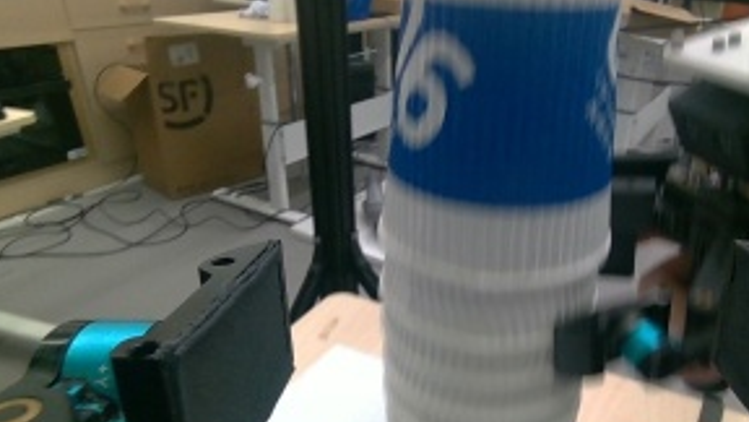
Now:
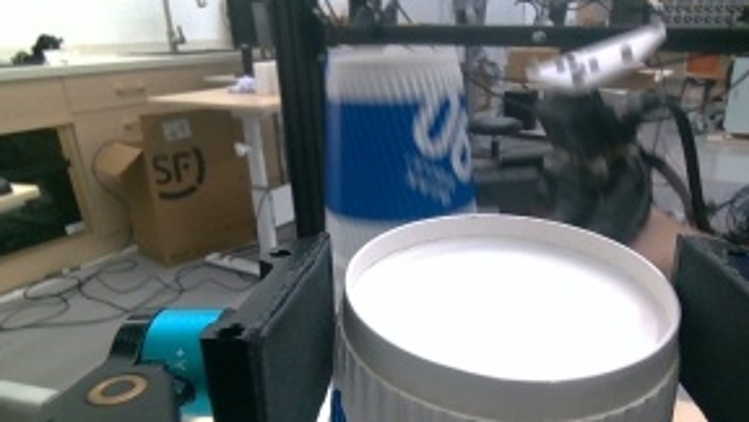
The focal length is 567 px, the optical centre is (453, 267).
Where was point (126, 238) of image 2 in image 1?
[130, 167]
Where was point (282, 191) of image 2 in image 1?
[294, 127]
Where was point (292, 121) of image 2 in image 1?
[310, 54]
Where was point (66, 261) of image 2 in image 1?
[68, 188]
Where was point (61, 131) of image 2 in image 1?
[60, 49]
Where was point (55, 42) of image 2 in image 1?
out of view
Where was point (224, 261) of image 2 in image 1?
[232, 198]
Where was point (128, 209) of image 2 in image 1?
[133, 137]
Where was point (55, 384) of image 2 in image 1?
[57, 318]
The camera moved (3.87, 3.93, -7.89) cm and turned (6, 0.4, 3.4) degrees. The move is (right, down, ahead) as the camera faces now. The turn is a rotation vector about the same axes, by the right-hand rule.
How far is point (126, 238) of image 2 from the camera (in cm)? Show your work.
Same point in image 1: (130, 167)
Lens distortion: small
Corrected for the turn = (130, 167) rotated by (-6, -0.4, -3.4) degrees = (125, 246)
Shift in y = 246 - 238 = 8 px, too small to triangulate
Depth by eye ≈ 267.0 cm
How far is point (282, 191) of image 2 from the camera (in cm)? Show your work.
Same point in image 1: (294, 127)
Lens distortion: small
Corrected for the turn = (294, 127) rotated by (-6, -0.4, -3.4) degrees = (287, 198)
Shift in y = 198 - 191 = 7 px, too small to triangulate
Depth by eye ≈ 228.6 cm
